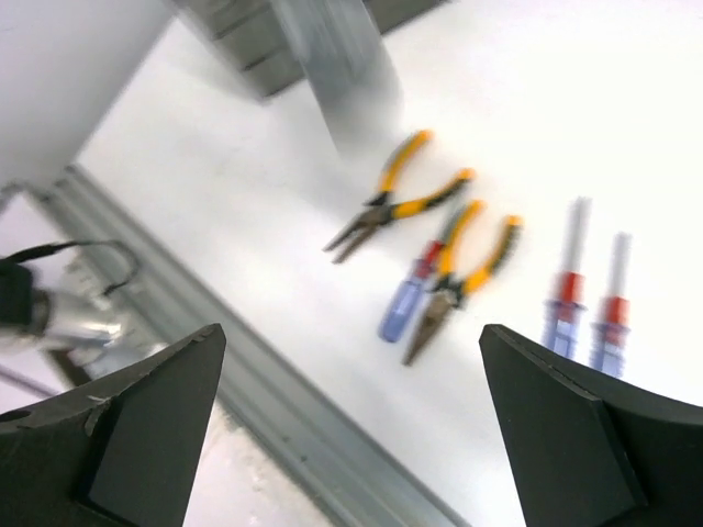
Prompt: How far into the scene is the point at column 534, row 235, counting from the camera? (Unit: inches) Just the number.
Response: 15.1

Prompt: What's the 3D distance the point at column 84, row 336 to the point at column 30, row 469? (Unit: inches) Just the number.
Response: 20.1

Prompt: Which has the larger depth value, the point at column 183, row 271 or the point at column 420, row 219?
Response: point at column 183, row 271

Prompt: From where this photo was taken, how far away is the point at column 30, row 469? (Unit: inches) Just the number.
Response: 2.4

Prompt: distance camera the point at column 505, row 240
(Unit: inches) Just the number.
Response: 15.1

